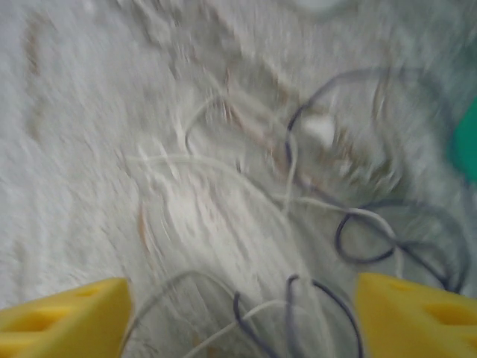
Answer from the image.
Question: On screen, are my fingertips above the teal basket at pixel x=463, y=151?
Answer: no

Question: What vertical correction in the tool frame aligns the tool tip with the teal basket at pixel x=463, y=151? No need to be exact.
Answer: up: 1 in

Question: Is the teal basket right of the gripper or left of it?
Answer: right

